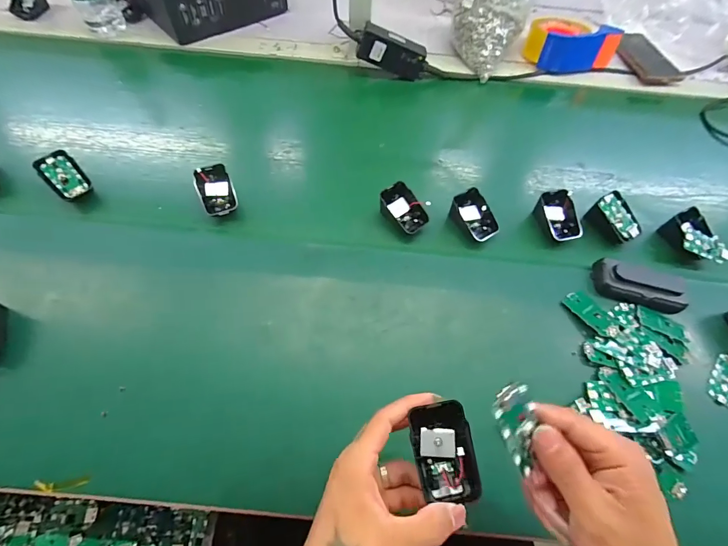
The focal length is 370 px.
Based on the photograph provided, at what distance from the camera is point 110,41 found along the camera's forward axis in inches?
27.34

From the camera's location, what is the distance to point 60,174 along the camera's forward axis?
0.48 m

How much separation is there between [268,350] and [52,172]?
37.7 cm

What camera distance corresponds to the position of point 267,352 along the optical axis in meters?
0.42

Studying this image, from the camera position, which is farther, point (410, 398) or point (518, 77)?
point (518, 77)

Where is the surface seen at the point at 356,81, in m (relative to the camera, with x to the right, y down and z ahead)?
(-0.014, -0.362, 0.698)

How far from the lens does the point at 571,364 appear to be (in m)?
0.42

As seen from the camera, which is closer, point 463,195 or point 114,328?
point 114,328

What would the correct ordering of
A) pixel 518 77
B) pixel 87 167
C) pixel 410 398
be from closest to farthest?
1. pixel 410 398
2. pixel 87 167
3. pixel 518 77

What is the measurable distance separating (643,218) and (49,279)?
31.71 inches

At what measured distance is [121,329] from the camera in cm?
41.6

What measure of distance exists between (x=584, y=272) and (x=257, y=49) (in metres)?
0.68

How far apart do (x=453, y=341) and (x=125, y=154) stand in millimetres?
538

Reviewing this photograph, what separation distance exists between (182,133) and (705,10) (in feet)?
3.50

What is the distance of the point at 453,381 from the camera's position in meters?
0.42

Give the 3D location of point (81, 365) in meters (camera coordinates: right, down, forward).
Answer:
(-0.299, 0.098, 0.392)

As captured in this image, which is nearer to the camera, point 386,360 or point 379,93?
point 386,360

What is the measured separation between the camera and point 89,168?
50.8 cm

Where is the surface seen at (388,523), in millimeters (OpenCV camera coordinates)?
(16, 161, 237)

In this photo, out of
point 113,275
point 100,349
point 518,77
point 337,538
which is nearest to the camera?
point 337,538

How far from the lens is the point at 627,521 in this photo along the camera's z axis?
22.1cm

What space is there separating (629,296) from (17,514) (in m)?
0.75

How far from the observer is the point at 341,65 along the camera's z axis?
0.69 metres
